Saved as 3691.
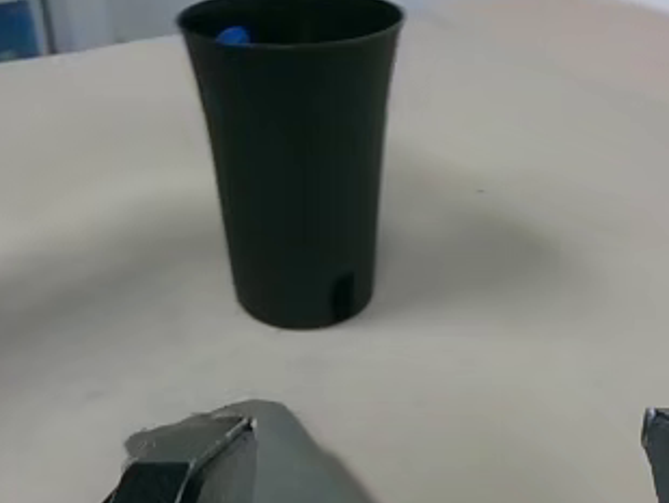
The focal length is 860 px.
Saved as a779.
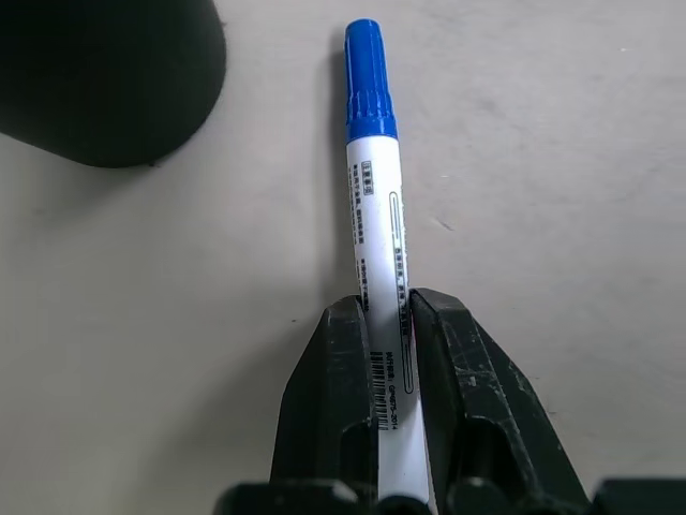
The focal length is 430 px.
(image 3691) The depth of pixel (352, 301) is 33.6 centimetres.
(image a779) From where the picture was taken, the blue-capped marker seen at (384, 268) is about 9.9 centimetres away.
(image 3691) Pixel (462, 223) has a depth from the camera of 41.1 centimetres.
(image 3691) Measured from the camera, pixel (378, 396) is 29.6 centimetres away.
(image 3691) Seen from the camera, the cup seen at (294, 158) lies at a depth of 29.9 centimetres.
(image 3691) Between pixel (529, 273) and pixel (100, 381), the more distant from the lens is pixel (529, 273).
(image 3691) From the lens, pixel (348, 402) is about 29.2 centimetres away.
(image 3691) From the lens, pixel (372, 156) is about 31.6 centimetres away.
